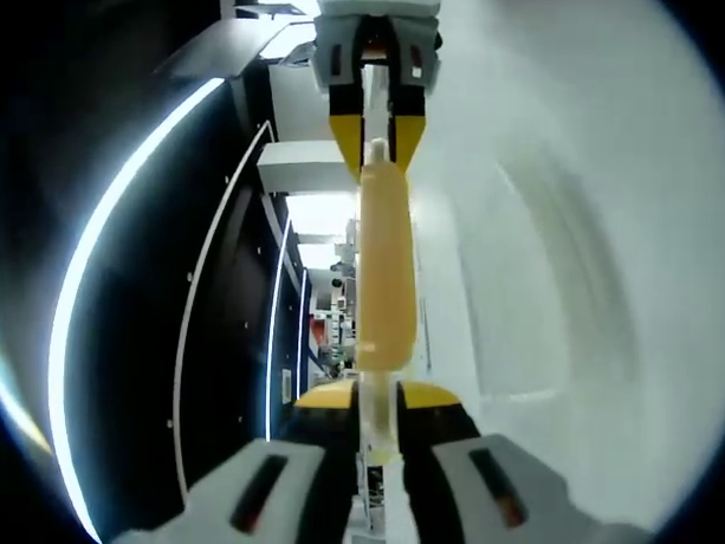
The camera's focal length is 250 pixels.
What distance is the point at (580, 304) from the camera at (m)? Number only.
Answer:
0.10
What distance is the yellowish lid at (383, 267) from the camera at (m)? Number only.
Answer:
0.11
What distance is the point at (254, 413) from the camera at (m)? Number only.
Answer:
3.86
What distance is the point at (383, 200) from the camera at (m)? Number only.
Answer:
0.12
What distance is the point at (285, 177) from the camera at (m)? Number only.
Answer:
4.57
